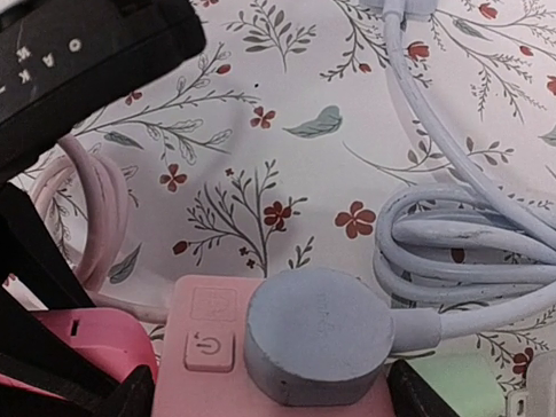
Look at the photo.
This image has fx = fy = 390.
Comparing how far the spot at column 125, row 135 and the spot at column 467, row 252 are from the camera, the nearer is the spot at column 467, row 252.
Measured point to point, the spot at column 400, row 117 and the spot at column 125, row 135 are 14.7 cm apart.
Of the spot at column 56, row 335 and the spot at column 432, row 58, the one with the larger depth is the spot at column 432, row 58.
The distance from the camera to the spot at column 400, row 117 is 17.6 cm.
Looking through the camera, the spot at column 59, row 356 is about 8.6 cm away.
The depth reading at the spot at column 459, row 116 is 17.0 cm.
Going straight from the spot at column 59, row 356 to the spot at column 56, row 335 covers 1.3 cm.
